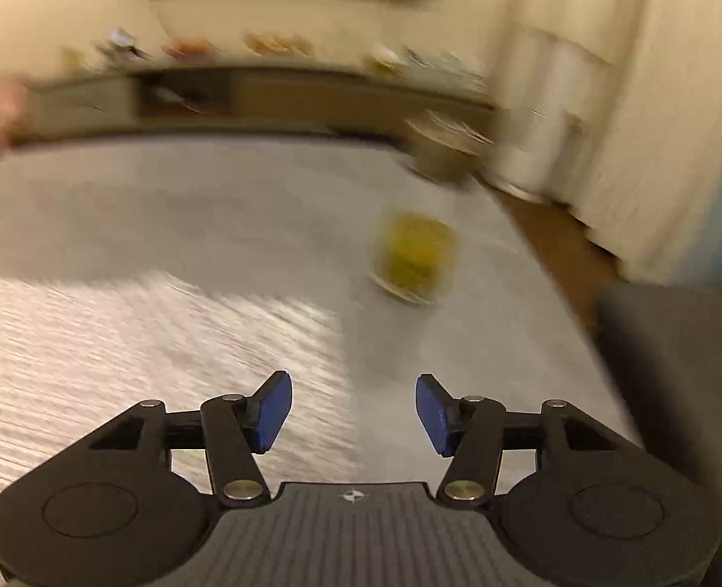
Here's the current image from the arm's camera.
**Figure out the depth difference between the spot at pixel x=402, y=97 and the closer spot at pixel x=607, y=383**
103.6 cm

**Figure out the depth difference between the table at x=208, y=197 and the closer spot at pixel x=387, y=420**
19.5 cm

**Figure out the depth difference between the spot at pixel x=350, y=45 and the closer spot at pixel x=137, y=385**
115.5 cm

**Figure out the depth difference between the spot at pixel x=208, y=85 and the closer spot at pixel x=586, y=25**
41.6 cm

